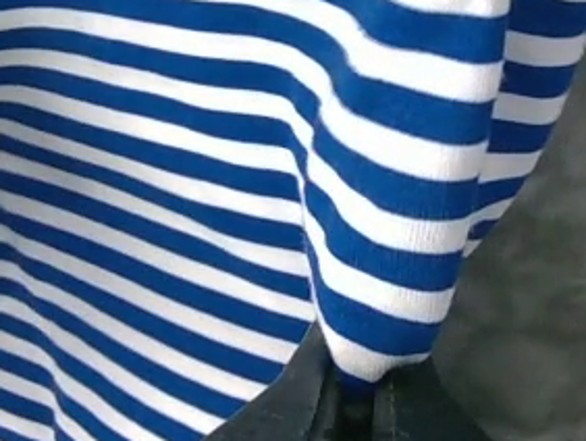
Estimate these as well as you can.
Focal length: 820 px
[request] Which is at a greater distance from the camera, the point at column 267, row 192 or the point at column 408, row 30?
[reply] the point at column 267, row 192
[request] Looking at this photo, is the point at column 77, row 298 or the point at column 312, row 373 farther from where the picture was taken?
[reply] the point at column 77, row 298
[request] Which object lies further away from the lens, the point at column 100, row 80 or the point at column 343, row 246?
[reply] the point at column 100, row 80
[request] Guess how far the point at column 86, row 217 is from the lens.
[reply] around 19.7 centimetres
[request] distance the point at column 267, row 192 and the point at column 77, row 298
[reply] around 7.5 centimetres
